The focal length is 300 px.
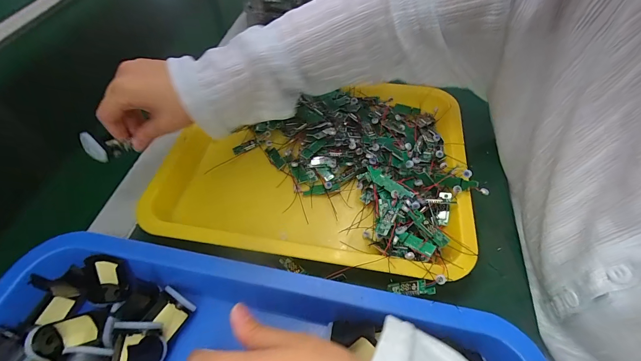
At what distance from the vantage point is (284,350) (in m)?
0.179

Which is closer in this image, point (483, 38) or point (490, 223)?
point (483, 38)

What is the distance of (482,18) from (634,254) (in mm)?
198

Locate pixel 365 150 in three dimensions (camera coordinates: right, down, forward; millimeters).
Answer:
(52, -35, 352)

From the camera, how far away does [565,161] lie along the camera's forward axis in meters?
0.222

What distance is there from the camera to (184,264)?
26.3 cm

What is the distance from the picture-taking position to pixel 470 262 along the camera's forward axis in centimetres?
26.2

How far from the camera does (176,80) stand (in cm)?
26.7

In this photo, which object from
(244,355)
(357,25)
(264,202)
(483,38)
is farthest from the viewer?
(264,202)

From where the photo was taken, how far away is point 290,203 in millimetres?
336

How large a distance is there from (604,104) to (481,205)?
0.507 feet

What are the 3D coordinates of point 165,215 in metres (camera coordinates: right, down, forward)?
(-0.155, 0.035, 0.306)

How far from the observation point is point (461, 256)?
26.9 cm

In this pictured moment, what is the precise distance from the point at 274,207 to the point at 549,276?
10.06 inches

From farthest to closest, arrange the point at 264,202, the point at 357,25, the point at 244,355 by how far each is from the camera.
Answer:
the point at 264,202 > the point at 357,25 > the point at 244,355

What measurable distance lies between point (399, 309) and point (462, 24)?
9.60 inches

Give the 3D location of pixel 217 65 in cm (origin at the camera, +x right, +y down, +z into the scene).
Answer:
(-9.1, -10.3, 27.1)

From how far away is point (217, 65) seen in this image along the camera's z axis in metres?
0.271

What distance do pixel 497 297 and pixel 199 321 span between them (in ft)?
0.871

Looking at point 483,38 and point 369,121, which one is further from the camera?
point 369,121

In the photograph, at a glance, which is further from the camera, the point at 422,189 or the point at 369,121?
the point at 369,121

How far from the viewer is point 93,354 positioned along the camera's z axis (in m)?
0.231

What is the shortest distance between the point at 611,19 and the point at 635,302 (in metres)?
0.172
